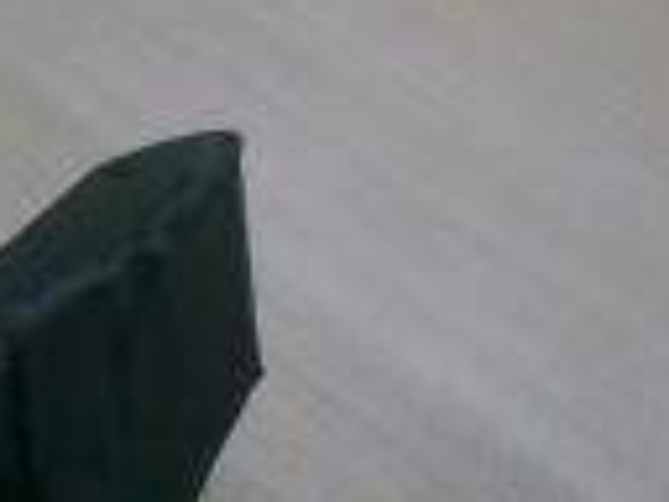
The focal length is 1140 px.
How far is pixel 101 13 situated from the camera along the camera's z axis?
171 mm

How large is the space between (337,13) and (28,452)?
4.16 inches

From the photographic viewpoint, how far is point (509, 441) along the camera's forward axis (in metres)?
0.129

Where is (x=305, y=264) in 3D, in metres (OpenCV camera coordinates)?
(-0.003, 0.001, 0.145)

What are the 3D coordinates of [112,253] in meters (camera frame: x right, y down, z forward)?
(-0.014, 0.000, 0.078)

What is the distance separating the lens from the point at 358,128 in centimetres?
15.4

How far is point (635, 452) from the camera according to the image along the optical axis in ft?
0.412

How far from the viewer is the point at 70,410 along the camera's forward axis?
73 millimetres

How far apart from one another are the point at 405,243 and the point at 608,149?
0.096 ft

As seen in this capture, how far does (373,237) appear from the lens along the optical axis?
5.70 inches

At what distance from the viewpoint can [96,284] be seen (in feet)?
0.247

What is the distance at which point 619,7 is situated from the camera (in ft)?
0.513

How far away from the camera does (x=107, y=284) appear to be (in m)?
0.076

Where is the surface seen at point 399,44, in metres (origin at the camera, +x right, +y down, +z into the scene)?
(0.009, -0.029, 0.159)
